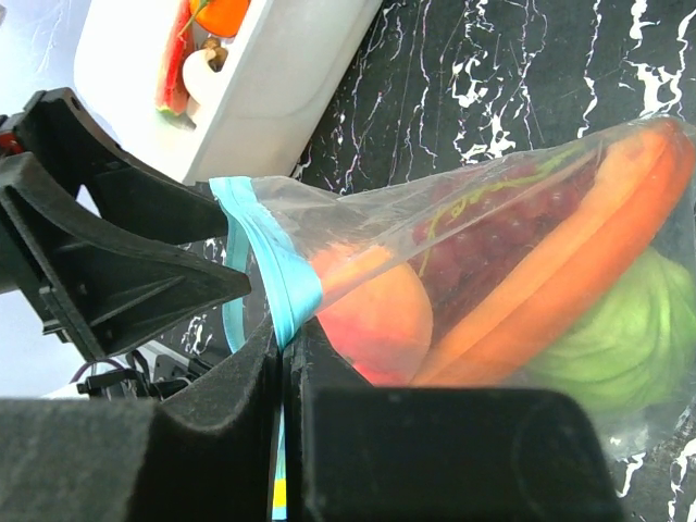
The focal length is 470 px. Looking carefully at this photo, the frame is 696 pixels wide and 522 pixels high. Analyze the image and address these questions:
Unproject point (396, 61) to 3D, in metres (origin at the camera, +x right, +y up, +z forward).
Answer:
(0.044, 0.185, 0.443)

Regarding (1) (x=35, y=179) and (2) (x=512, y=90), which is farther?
(2) (x=512, y=90)

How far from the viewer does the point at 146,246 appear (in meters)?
0.206

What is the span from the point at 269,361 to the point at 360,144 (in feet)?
1.256

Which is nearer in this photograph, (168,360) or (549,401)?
(549,401)

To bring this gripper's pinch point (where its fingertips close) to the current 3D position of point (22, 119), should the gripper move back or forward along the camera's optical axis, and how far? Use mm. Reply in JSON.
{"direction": "forward", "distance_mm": 54}

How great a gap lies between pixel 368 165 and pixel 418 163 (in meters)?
0.054

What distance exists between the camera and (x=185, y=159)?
1.287ft

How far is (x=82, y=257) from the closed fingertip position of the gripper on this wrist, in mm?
110

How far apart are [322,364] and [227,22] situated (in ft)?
1.886

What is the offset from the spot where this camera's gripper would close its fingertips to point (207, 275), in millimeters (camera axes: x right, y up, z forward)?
(-49, 12, 76)

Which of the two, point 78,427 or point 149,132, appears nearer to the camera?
point 78,427

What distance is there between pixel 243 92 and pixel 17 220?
0.253 meters

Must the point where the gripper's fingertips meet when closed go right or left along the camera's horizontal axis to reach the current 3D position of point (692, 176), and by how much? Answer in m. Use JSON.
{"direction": "right", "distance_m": 0.223}

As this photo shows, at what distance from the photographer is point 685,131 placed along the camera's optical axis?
0.995 ft

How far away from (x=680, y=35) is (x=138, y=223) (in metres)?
0.356

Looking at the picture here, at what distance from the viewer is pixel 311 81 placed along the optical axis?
1.444 feet

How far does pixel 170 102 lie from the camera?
0.542 m

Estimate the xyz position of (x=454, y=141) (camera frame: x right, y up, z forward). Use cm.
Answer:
(8.8, 9.9, 40.2)

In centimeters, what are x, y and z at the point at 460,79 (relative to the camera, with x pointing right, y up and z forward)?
(9.3, 15.1, 40.2)

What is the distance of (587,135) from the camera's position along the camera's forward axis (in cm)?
34.0

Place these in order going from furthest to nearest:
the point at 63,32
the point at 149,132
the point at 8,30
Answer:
1. the point at 63,32
2. the point at 8,30
3. the point at 149,132

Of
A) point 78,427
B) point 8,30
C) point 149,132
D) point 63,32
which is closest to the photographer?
point 78,427

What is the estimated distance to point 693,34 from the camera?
308 mm

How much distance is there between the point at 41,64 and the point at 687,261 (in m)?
0.808

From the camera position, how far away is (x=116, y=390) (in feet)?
1.641

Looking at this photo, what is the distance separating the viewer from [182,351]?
2.077ft
